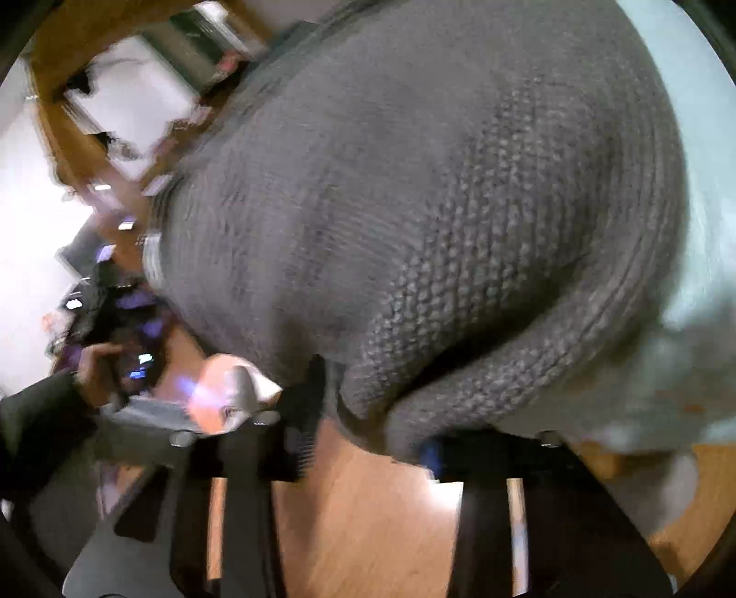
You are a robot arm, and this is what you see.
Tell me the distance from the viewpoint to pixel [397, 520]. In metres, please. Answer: 0.355
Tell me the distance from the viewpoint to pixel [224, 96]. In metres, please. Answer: 0.989
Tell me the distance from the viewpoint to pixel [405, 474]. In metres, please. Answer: 0.391
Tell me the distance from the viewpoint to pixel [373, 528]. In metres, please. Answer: 0.361
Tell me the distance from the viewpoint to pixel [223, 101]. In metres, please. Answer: 0.974
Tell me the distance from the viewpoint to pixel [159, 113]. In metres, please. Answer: 1.544
